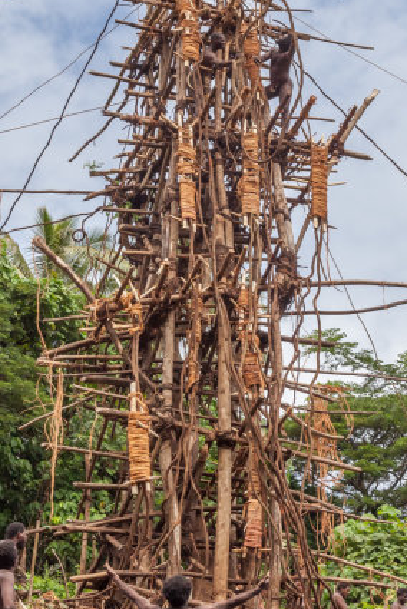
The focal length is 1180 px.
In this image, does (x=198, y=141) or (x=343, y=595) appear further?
(x=343, y=595)

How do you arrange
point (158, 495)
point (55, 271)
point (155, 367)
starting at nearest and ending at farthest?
point (155, 367), point (158, 495), point (55, 271)

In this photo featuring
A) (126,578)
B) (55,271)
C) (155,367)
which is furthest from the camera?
(55,271)

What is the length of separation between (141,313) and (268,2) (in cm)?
433

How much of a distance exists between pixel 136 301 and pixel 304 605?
3683 millimetres

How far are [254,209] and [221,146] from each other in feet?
4.52

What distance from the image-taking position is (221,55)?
14.5 m

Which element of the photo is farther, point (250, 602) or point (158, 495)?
point (158, 495)

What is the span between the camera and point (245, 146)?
13.5 m

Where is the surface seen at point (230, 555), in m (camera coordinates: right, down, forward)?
(0.27, 2.61, 12.77)

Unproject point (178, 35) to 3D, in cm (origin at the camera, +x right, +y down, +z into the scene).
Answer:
(-30, -319, 1381)

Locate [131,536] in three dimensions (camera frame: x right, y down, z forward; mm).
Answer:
(-794, 2515, 13250)

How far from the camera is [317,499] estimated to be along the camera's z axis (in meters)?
14.2

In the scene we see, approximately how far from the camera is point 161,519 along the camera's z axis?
13.5 meters

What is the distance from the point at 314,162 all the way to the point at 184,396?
320 centimetres

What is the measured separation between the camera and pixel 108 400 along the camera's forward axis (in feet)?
54.0

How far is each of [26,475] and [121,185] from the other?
9.58 metres

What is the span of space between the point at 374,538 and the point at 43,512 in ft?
20.5

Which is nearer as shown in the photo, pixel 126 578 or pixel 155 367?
pixel 126 578

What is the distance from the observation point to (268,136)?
47.1ft

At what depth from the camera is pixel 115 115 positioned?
1447 cm

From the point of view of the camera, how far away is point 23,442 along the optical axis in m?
23.6

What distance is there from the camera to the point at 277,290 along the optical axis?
46.0 ft
